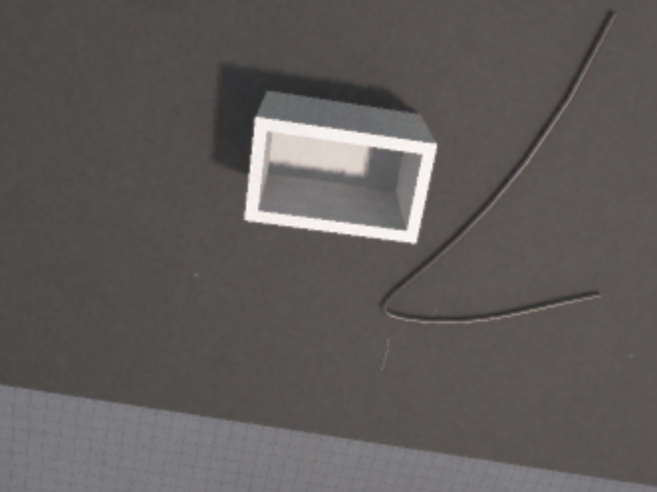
Q1. Is the point at (x=542, y=479) nearer the camera than the point at (x=423, y=302) is? Yes or no?
A1. No

Q2. What depth does the camera see the bin at pixel (x=336, y=169) at? Answer in cm.
A2. 47.7 cm

Q3. How far does the camera sit from the point at (x=525, y=286)? Answer in cm.
A3. 51.8 cm

Q4. Straight-line distance, the point at (x=173, y=245) to the point at (x=542, y=479)? Answer in cm.
A4. 145.1 cm

Q5. Is the point at (x=546, y=427) more remote from the camera than the point at (x=562, y=149)? Yes or no?
A5. Yes

Q6. I'd like the distance from the camera to the point at (x=173, y=245). Answer in cm.
A6. 50.4 cm

Q7. How far from the bin at pixel (x=336, y=169) is the point at (x=423, y=302)? Answer in cm.
A7. 12.9 cm

